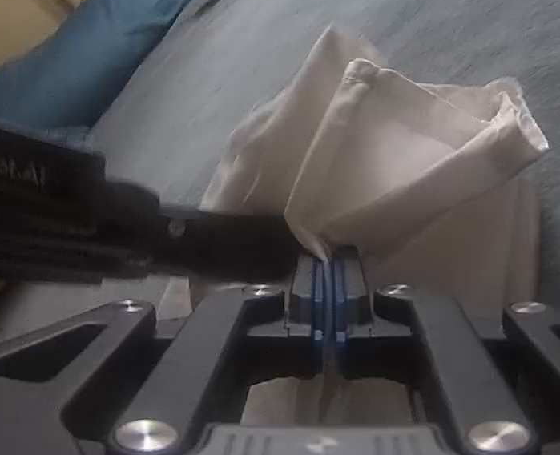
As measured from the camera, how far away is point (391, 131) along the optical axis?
0.494ft

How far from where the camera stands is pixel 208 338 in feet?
0.279

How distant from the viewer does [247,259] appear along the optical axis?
0.512 ft

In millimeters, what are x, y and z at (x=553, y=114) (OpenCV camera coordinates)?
(92, -36, 183)

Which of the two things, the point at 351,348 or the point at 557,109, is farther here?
the point at 557,109

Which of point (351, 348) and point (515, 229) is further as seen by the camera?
point (515, 229)

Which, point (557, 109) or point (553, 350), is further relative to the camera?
point (557, 109)

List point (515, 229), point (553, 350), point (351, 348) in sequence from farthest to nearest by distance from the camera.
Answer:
1. point (515, 229)
2. point (351, 348)
3. point (553, 350)

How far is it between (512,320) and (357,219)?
0.200ft

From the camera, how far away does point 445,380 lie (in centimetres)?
7.2

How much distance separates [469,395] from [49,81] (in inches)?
44.90

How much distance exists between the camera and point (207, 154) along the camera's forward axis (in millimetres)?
425

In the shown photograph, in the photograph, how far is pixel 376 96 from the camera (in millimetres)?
151

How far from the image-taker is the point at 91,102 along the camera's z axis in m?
1.052

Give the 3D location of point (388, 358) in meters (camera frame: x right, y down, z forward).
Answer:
(0.017, 0.022, 0.097)

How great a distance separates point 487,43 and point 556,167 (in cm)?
9.5

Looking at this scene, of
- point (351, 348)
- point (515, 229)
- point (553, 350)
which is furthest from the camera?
point (515, 229)

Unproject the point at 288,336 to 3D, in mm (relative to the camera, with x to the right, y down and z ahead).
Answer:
(1, 17, 95)

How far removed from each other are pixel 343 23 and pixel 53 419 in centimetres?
37.9

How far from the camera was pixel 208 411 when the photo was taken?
7.0 cm

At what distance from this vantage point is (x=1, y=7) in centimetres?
137.3

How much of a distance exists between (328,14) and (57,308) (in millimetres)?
316

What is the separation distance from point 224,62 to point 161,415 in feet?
1.804
